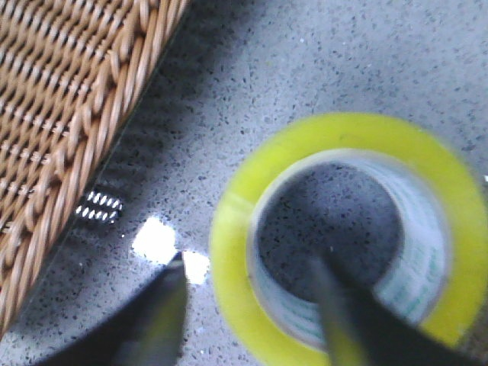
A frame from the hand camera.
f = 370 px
In this picture, the brown basket near (78, 60) is positioned, with respect to the tape near (378, 144), to the left.
The brown basket near (78, 60) is the target; the vertical direction the tape near (378, 144) needs to travel in the image is up.
